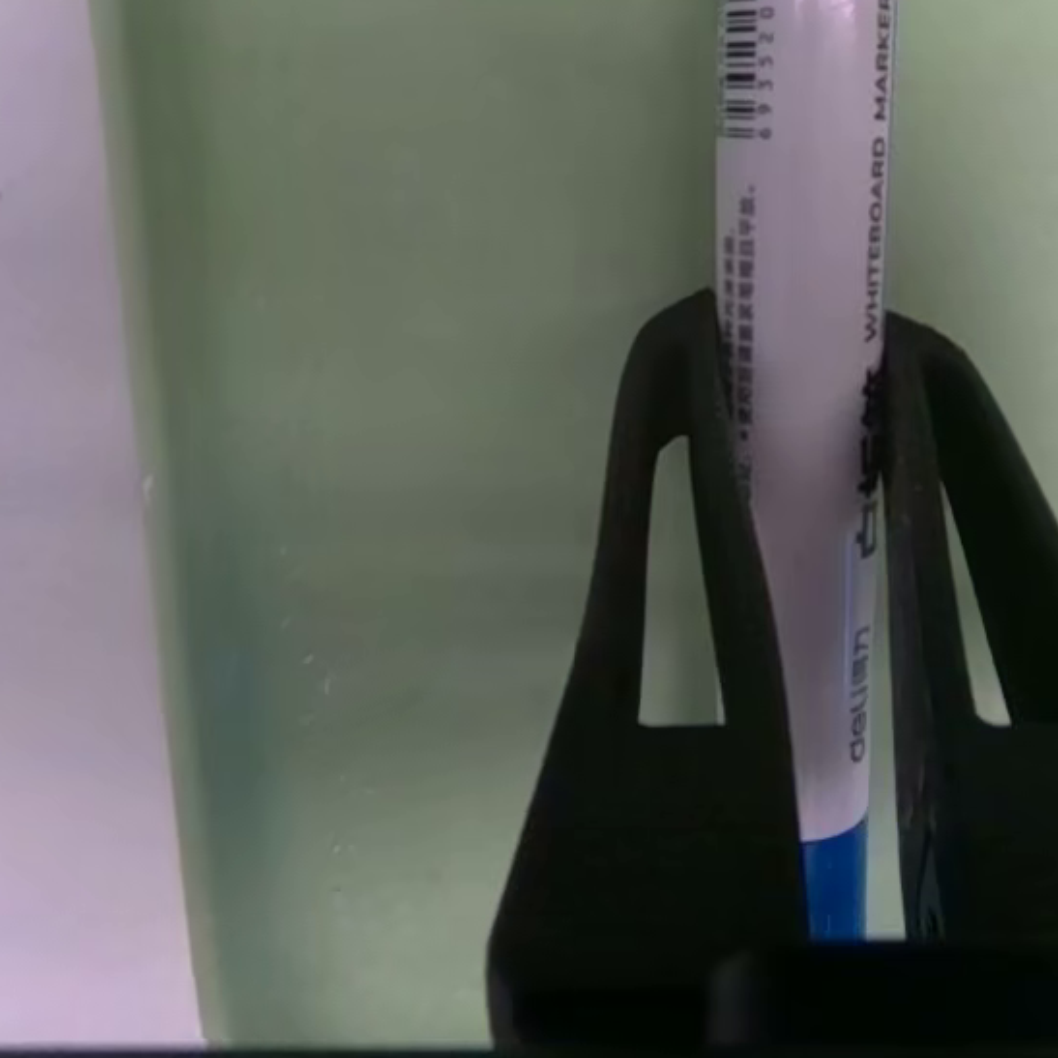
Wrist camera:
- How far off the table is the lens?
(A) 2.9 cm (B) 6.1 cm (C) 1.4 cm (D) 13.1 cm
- D
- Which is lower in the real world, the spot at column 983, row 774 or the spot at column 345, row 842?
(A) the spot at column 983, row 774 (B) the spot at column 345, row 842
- B
